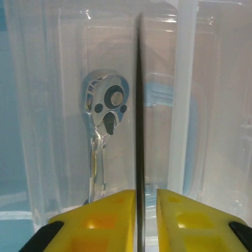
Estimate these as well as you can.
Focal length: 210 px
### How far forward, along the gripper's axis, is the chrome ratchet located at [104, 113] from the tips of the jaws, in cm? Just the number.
3.6

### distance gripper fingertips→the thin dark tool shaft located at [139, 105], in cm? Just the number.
12.3

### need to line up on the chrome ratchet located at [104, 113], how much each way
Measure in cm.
left by 2.3; up by 2.7

